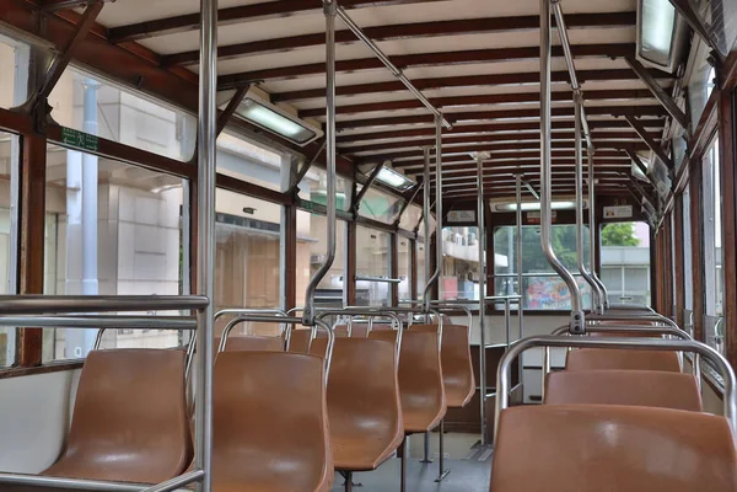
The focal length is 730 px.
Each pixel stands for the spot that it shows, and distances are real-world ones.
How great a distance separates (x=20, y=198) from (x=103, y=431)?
141 cm

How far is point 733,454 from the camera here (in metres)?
1.28

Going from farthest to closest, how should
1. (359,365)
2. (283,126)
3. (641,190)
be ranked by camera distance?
(641,190) > (283,126) > (359,365)

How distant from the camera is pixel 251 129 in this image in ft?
17.8

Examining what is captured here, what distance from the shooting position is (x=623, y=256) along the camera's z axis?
9.98 m

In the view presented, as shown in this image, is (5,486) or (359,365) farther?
(359,365)

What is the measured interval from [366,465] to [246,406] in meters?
0.61

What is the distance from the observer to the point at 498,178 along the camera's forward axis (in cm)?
883

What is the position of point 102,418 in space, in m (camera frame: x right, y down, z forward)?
(-0.93, 0.60, 2.56)

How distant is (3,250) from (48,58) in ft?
3.13

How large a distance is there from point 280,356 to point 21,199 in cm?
180

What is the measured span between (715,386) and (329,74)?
2.39 metres

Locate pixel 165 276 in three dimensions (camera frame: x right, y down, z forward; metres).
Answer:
(-1.28, 0.19, 4.64)

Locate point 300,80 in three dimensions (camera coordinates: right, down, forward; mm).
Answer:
(-475, -1152, 5117)

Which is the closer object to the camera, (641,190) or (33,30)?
(33,30)

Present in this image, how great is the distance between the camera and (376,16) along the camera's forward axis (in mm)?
3867

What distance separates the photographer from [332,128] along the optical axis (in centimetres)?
320

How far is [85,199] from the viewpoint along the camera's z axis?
3.92 metres

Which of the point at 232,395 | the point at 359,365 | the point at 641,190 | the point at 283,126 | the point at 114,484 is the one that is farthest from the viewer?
the point at 641,190

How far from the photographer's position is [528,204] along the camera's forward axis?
10.1 m

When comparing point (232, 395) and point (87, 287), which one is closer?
point (232, 395)

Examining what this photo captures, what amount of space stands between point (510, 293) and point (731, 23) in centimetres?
779

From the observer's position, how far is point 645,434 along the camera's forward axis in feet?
4.48
